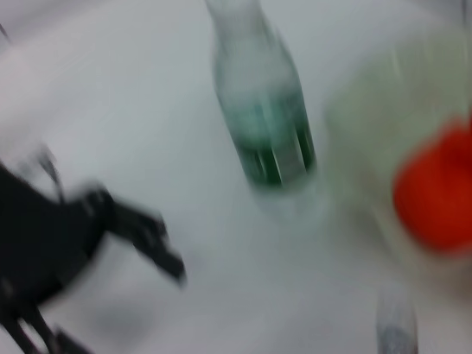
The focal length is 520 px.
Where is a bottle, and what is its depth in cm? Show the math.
Position in the image: (265, 116)
Endpoints: (219, 99), (299, 82)
Span in pixels = √((299 - 219)² + (99 - 82)²) = 82 px
Real span ≈ 5.7 cm
Distance = focal length × real span / span in pixels = 520 × 5.7 / 82 = 36.1 cm
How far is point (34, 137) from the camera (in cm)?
58.4
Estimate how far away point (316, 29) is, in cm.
61.1
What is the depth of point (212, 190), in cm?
47.3
